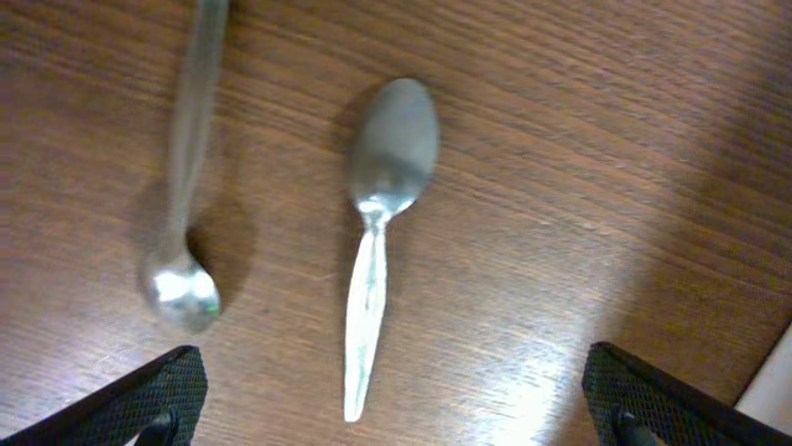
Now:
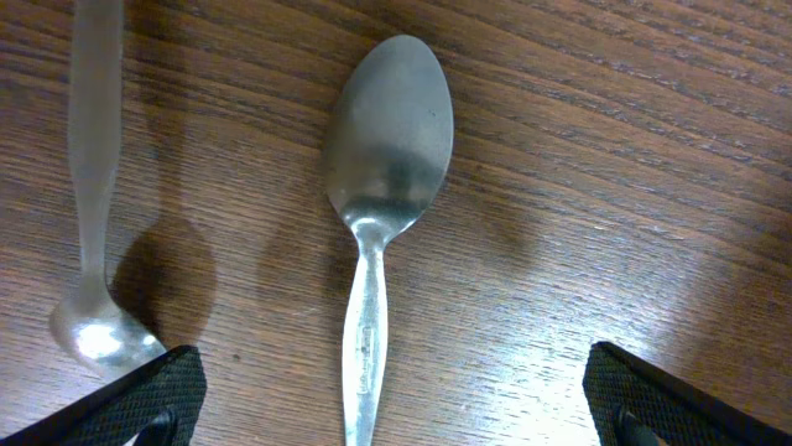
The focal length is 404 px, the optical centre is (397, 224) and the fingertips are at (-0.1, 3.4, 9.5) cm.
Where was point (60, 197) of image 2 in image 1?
[150, 181]
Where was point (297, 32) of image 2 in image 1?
[332, 73]
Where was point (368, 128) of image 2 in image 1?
[378, 140]
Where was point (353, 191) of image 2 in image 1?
[364, 186]
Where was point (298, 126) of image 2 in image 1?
[328, 138]
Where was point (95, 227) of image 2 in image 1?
[183, 203]
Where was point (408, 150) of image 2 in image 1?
[405, 156]
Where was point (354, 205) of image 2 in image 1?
[364, 197]
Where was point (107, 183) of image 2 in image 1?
[195, 171]
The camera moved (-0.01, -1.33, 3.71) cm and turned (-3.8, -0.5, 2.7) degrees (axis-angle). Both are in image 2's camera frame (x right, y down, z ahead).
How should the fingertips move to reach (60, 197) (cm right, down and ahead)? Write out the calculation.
Same point in image 1: (150, 181)
Lens distortion: small
Without the rotation = (150, 181) rotated by (3.8, 0.5, -2.7) degrees = (150, 166)
Disparity in x = 150 - 60 = 90 px
Pixels from centre = 150 - 397 = -247 px
Depth = (focal length * move right - pixels from centre * move ahead) / disparity = (404 * (-0.01) - (-247) * 3.71) / 90 = (-4.04 - (-916.37)) / 90 = 912.33 / 90 = 10.1 cm
Right of the camera ≈ -8.6 cm
Down from the camera ≈ -0.7 cm
Offset = (right, down, depth) - fingertips = (-8.6, -0.7, 10.1) - (-0.1, 3.4, 9.5) = (-8.5, -4.1, 0.6) cm
Is that point where the fingertips would close? no
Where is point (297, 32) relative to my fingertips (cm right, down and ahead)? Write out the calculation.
Same point in image 1: (332, 73)
Lens distortion: small
Without the rotation = (332, 73) rotated by (3.8, 0.5, -2.7) degrees = (326, 45)
Disparity in x = 326 - 297 = 29 px
Pixels from centre = 326 - 397 = -71 px
Depth = (focal length * move right - pixels from centre * move ahead) / disparity = (404 * (-0.01) - (-71) * 3.71) / 29 = (-4.04 - (-263.41)) / 29 = 259.37 / 29 = 8.9 cm
Right of the camera = (x - centre x) * depth / focal length = (297 - 397) * 8.9 / 404 = -2.2 cm
Down from the camera = (y - centre y) * depth / focal length = (32 - 224) * 8.9 / 404 = -4.2 cm
Offset = (right, down, depth) - fingertips = (-2.2, -4.2, 8.9) - (-0.1, 3.4, 9.5) = (-2.1, -7.6, -0.6) cm
Is that point where the fingertips would close? no
